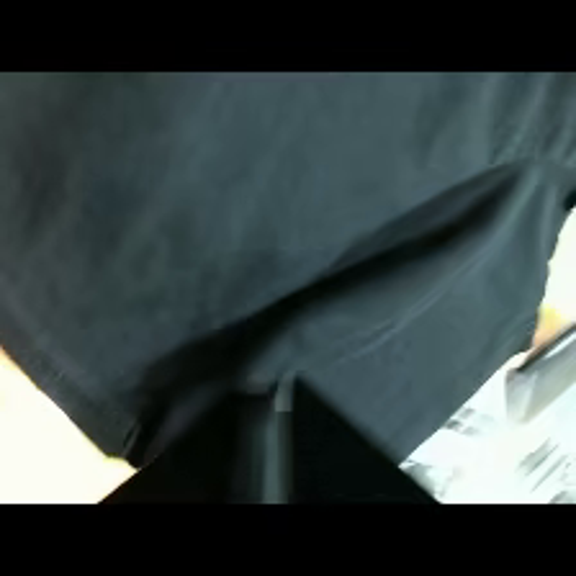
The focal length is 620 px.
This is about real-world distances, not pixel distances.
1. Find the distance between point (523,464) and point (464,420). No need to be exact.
My estimate is 0.12 meters.
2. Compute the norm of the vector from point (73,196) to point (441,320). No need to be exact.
Around 0.18 meters.
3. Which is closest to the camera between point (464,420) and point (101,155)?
Should be point (101,155).
